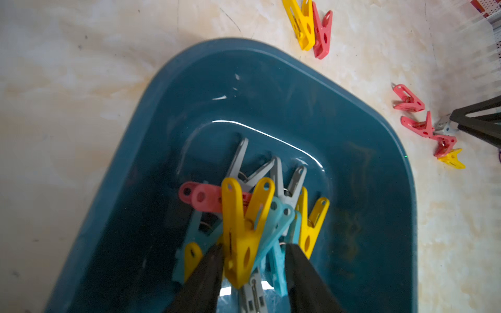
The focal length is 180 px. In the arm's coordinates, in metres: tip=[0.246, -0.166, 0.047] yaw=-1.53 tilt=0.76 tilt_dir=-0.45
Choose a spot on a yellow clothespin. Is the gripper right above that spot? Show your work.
Yellow clothespin: pixel (242, 234)
Where the gripper would land: (253, 254)
Offset right in the image ≈ -0.010 m
Offset up in the image ≈ 0.011 m
Image right, in the arm's axes = (cos(yaw), sin(yaw)) = (cos(-1.53), sin(-1.53)) = (0.041, -0.999)
Image up, in the arm's axes = (-sin(yaw), cos(yaw)) = (0.999, 0.041)
Move = offset right × image right + offset up × image up = -0.010 × (0.041, -0.999) + 0.011 × (0.999, 0.041) = (0.011, 0.010) m
New position = tip + move = (0.246, -0.166) + (0.011, 0.010) = (0.257, -0.156) m
Length of the move = √(0.011² + 0.010²) = 0.015 m
Lined up (within 0.02 m)? 0.015 < 0.02, so yes
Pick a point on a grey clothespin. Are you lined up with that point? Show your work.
Grey clothespin: pixel (248, 184)
Where the gripper would land: (253, 254)
Offset right in the image ≈ 0.005 m (as if seen from straight overhead; perspective puts the point's pixel left of the landing spot)
Offset up in the image ≈ 0.036 m
Image right, in the arm's axes = (cos(yaw), sin(yaw)) = (cos(-1.53), sin(-1.53)) = (0.041, -0.999)
Image up, in the arm's axes = (-sin(yaw), cos(yaw)) = (0.999, 0.041)
Move = offset right × image right + offset up × image up = 0.005 × (0.041, -0.999) + 0.036 × (0.999, 0.041) = (0.036, -0.004) m
New position = tip + move = (0.246, -0.166) + (0.036, -0.004) = (0.282, -0.170) m
Length of the move = √(0.036² + (-0.004)²) = 0.036 m
Lined up (within 0.02 m)? 0.036 ≥ 0.02, so no
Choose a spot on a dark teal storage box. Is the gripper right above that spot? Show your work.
Dark teal storage box: pixel (232, 90)
Where the gripper would land: (253, 254)
Offset right in the image ≈ -0.014 m
Offset up in the image ≈ 0.087 m
Image right, in the arm's axes = (cos(yaw), sin(yaw)) = (cos(-1.53), sin(-1.53)) = (0.041, -0.999)
Image up, in the arm's axes = (-sin(yaw), cos(yaw)) = (0.999, 0.041)
Move = offset right × image right + offset up × image up = -0.014 × (0.041, -0.999) + 0.087 × (0.999, 0.041) = (0.086, 0.018) m
New position = tip + move = (0.246, -0.166) + (0.086, 0.018) = (0.332, -0.148) m
Length of the move = √(0.086² + 0.018²) = 0.088 m
Lined up (within 0.02 m)? 0.088 ≥ 0.02, so no
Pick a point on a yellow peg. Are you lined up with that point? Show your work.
Yellow peg: pixel (312, 223)
Where the gripper would land: (253, 254)
Offset right in the image ≈ 0.065 m
Offset up in the image ≈ 0.006 m
Image right, in the arm's axes = (cos(yaw), sin(yaw)) = (cos(-1.53), sin(-1.53)) = (0.041, -0.999)
Image up, in the arm's axes = (-sin(yaw), cos(yaw)) = (0.999, 0.041)
Move = offset right × image right + offset up × image up = 0.065 × (0.041, -0.999) + 0.006 × (0.999, 0.041) = (0.009, -0.065) m
New position = tip + move = (0.246, -0.166) + (0.009, -0.065) = (0.255, -0.231) m
Length of the move = √(0.009² + (-0.065)²) = 0.066 m
Lined up (within 0.02 m)? 0.066 ≥ 0.02, so no
